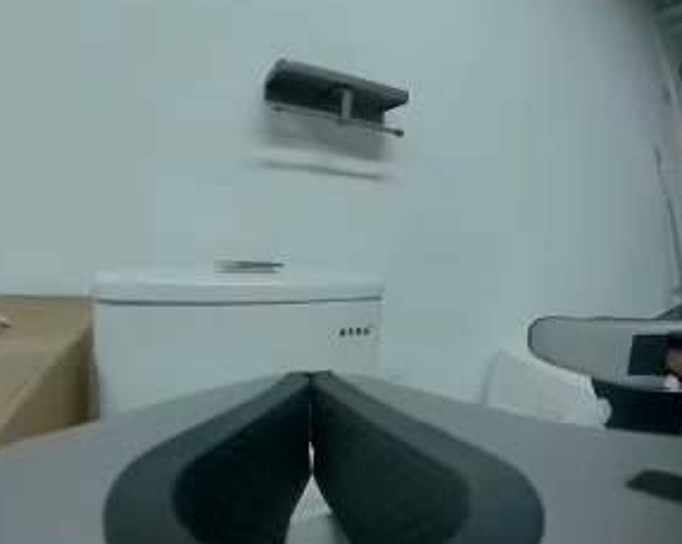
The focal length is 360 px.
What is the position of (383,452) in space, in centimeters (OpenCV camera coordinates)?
(1.0, 4.2, 8.1)

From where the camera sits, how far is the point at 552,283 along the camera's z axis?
1099 mm

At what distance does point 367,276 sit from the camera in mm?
495

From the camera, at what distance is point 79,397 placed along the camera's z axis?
13.72 inches

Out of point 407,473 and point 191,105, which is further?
point 191,105

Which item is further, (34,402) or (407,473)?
(34,402)

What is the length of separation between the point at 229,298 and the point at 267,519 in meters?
0.322

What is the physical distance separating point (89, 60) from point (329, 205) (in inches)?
21.10

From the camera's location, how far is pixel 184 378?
377 millimetres

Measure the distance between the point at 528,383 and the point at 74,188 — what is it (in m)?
0.969

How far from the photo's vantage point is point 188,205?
584 millimetres

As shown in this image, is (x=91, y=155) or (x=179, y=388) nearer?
(x=179, y=388)

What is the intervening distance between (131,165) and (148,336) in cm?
33.9

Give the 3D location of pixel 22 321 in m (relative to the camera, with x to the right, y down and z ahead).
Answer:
(-0.394, 0.082, 0.360)

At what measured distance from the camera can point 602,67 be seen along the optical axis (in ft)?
4.312

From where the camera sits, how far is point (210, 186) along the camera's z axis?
0.598 m

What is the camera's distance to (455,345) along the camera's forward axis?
90.3cm
